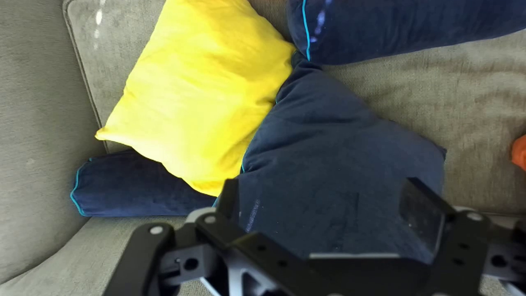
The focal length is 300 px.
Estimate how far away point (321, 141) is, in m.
0.50
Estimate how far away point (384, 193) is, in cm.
48.5
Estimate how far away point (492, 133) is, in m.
0.66
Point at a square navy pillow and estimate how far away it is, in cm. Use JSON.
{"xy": [340, 164], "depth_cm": 48.7}
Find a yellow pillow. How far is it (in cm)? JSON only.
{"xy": [201, 94], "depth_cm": 55.5}
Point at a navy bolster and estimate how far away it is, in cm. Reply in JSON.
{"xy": [137, 187], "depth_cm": 68.8}
